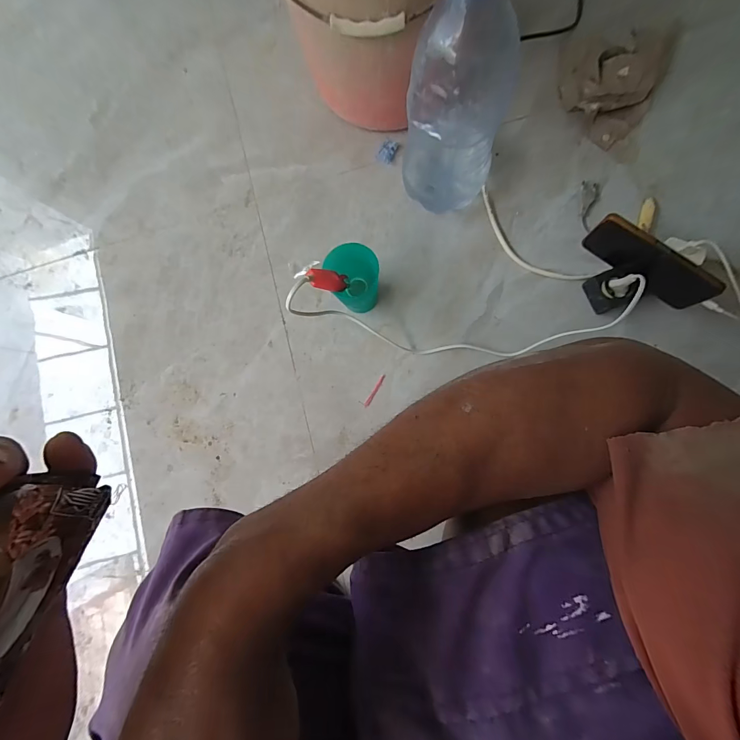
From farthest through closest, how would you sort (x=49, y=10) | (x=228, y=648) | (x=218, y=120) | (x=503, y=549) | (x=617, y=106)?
(x=49, y=10) → (x=218, y=120) → (x=617, y=106) → (x=503, y=549) → (x=228, y=648)

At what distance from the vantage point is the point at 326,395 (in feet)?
1.904

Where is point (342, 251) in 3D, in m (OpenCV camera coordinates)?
(-0.038, -0.162, 0.487)

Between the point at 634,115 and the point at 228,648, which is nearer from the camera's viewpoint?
the point at 228,648

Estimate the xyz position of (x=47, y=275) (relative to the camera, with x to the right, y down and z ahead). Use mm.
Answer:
(-587, -172, 647)

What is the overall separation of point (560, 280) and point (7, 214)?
0.996 m

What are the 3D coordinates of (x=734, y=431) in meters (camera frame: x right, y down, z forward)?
(0.157, 0.027, 0.153)

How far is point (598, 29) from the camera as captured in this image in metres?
0.608

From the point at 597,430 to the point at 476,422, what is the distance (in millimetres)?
54

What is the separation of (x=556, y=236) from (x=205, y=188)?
60.9 cm

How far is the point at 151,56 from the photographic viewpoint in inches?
26.71

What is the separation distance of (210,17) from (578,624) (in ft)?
3.320

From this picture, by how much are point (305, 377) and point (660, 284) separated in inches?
20.76

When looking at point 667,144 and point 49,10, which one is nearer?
point 667,144

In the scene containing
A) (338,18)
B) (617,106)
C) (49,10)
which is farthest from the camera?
(49,10)

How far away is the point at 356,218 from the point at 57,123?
23.89 inches

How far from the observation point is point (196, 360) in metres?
0.606

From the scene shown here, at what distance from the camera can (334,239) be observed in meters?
0.609

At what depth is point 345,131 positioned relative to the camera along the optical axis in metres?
0.621

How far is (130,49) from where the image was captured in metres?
0.685

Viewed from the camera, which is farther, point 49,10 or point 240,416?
point 49,10

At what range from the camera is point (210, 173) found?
0.640 m

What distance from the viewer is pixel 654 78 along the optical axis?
1.803ft
